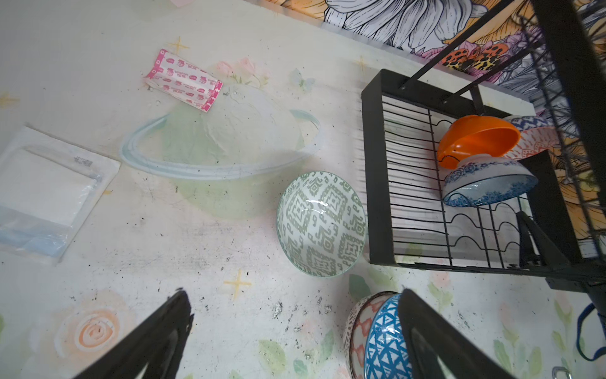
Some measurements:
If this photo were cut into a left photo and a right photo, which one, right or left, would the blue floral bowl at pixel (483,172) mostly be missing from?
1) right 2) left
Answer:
2)
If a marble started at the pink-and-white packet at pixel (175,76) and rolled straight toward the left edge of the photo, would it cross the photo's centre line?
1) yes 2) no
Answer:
2)
